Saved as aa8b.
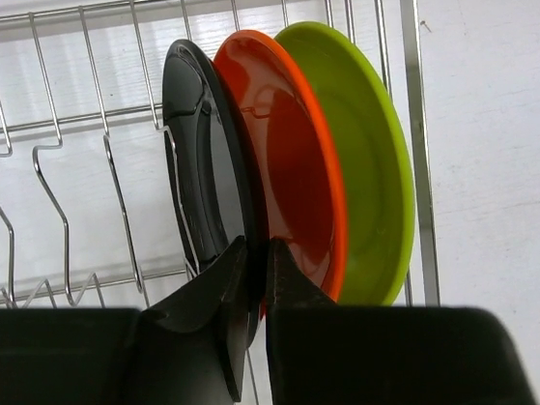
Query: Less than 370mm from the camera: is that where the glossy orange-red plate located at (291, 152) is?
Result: Yes
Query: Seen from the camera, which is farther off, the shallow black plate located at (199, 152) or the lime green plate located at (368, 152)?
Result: The shallow black plate
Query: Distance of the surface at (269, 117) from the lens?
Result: About 160mm
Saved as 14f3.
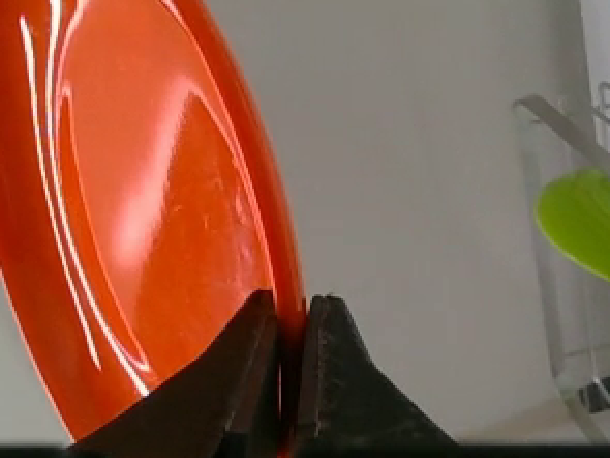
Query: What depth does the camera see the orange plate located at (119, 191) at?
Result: About 211mm
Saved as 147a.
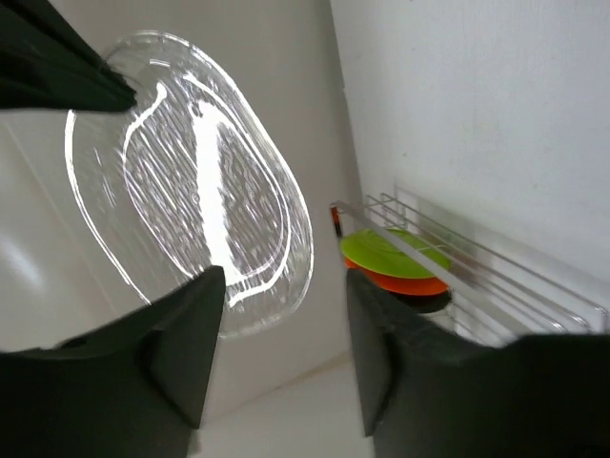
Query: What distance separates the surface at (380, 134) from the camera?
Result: About 607mm
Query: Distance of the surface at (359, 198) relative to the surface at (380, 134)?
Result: About 201mm
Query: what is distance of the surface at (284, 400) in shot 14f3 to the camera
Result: About 132mm
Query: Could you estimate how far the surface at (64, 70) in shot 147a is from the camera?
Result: About 155mm
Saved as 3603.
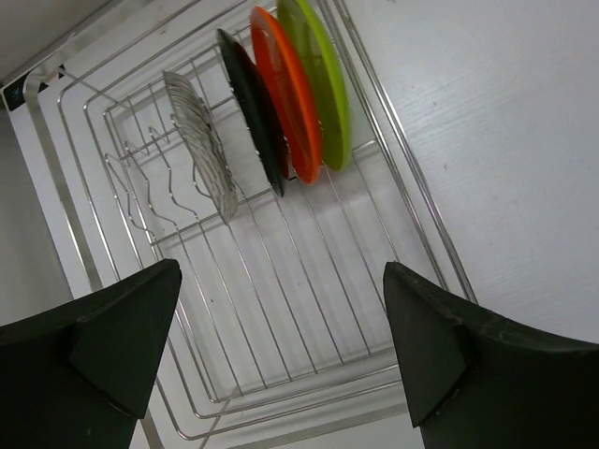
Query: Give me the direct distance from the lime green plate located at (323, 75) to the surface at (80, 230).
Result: About 395mm
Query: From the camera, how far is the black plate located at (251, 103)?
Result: About 260mm
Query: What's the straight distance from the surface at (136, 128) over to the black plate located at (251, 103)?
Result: About 252mm
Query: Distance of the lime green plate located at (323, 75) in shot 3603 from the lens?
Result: About 248mm
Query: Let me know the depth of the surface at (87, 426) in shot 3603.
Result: About 87mm
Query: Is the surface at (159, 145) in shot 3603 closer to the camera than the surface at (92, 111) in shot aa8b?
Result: No
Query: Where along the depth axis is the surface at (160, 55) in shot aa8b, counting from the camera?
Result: About 253mm
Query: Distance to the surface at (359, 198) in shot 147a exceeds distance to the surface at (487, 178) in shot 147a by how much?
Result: About 370mm
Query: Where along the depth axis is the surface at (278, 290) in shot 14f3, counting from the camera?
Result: About 128mm
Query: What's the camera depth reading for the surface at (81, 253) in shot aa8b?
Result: About 275mm
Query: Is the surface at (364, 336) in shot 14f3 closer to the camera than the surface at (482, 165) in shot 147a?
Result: No
